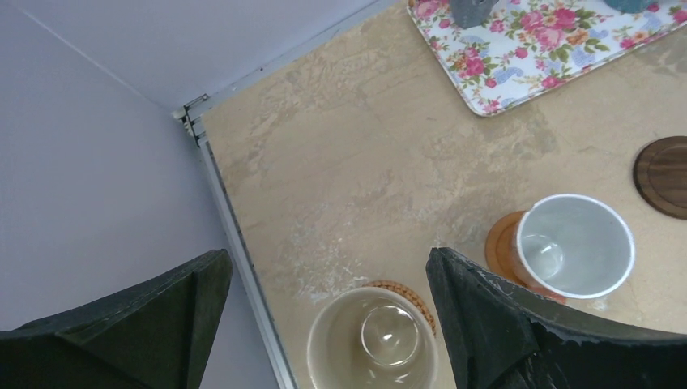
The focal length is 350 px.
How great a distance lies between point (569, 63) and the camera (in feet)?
1.348

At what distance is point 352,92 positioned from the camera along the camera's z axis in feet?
1.543

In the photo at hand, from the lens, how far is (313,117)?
0.474 meters

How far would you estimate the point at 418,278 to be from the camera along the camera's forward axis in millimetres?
388

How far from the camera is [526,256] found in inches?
14.41

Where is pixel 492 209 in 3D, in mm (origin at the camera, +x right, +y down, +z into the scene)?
(161, 13, 390)

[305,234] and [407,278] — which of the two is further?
[305,234]

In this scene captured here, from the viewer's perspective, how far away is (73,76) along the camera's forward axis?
364 millimetres

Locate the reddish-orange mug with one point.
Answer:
(575, 243)

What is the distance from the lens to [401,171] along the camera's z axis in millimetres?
426

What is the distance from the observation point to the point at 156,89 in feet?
1.620

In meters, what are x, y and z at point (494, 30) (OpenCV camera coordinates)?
(0.188, -0.215, 0.444)

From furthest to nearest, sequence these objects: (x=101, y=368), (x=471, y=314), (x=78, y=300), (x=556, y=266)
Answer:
1. (x=556, y=266)
2. (x=78, y=300)
3. (x=471, y=314)
4. (x=101, y=368)

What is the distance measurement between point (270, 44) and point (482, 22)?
0.974ft

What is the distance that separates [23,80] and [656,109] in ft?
2.055

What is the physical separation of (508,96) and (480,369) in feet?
1.294

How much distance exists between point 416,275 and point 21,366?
1.188 feet

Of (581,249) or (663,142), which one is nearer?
(581,249)

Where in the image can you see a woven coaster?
[409,293]
